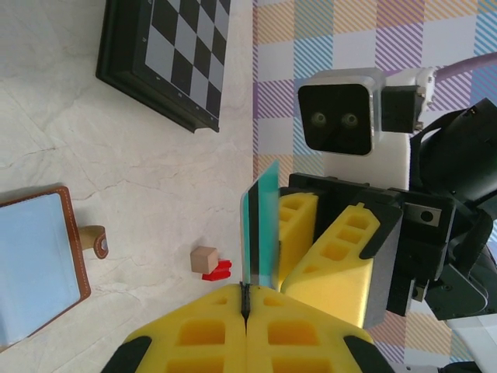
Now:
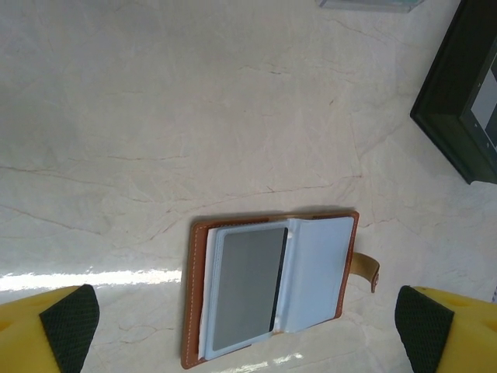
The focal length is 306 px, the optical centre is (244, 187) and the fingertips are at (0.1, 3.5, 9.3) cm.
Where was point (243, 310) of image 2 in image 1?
out of view
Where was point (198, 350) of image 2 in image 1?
out of view
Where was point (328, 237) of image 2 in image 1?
[26, 223]
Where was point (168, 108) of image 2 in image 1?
out of view
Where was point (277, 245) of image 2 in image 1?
out of view
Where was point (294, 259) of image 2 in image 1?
out of view
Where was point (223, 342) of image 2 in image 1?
out of view
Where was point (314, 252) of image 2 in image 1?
[9, 245]
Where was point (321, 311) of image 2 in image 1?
[56, 301]
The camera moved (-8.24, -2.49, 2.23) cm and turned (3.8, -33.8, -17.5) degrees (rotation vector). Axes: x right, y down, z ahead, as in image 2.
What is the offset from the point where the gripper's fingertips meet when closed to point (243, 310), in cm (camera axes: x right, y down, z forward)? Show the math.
In image 1: out of view, so can't triangulate
Estimated depth ≈ 21.3 cm
Right of the camera = (x - centre x) · depth / focal length = (243 - 244) · 21.3 / 306 = -0.1 cm
Down from the camera = (y - centre y) · depth / focal length = (310 - 187) · 21.3 / 306 = 8.6 cm
Offset = (right, down, depth) - fingertips = (-0.1, 8.6, 21.3) - (0.1, 3.5, 9.3) = (-0.2, 5.1, 12.0) cm
Is that point where the fingertips would close? no
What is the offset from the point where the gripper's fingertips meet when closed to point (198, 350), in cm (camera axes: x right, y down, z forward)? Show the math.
In image 1: out of view, so can't triangulate
Estimated depth ≈ 20.5 cm
Right of the camera ≈ -3.1 cm
Down from the camera ≈ 11.1 cm
Offset = (right, down, depth) - fingertips = (-3.1, 11.1, 20.5) - (0.1, 3.5, 9.3) = (-3.2, 7.6, 11.2) cm
Is that point where the fingertips would close? no
